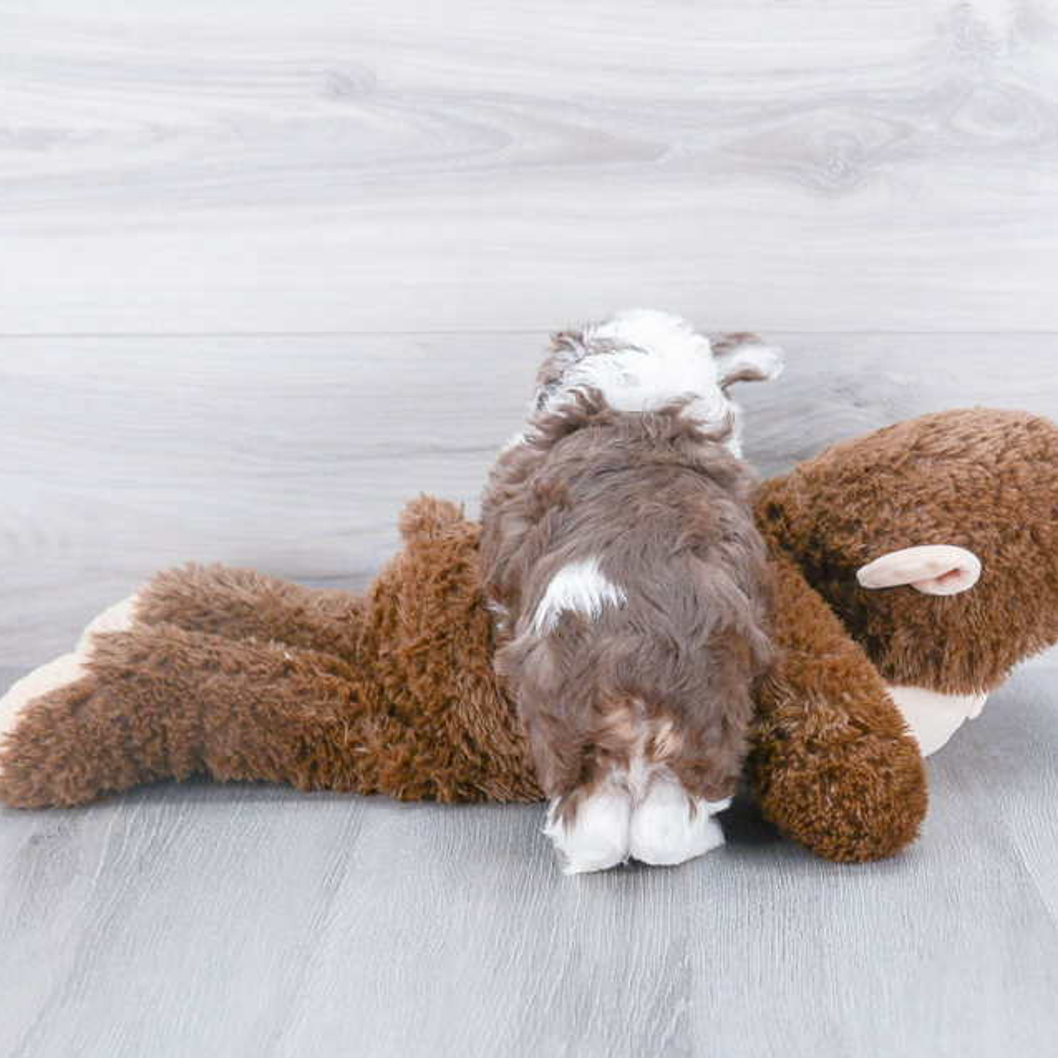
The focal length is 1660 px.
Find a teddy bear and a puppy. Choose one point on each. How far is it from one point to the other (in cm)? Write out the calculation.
Teddy bear: at (441, 715), depth ≈ 79.2 cm
Puppy: at (629, 584), depth ≈ 71.6 cm
Difference across the image ≈ 10.9 cm
Depth difference = 79.2 - 71.6 = 7.6 cm
Distance = √(difference across the image² + depth difference²) = √(10.9² + 7.6²) = 13.3 cm
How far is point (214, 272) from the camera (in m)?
0.894
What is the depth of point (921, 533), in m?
0.772
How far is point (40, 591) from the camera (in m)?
0.956
